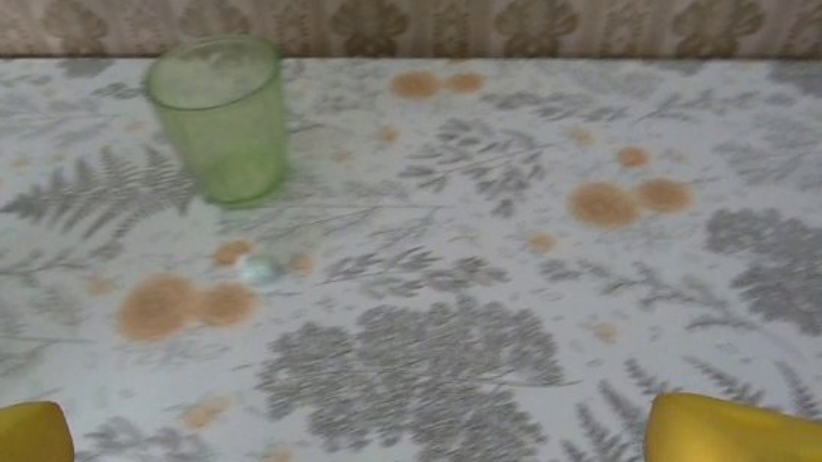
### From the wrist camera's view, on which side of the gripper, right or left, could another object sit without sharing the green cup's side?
Right.

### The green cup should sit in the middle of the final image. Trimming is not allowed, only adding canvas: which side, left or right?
Left.

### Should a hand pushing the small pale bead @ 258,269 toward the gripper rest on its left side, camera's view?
Yes.

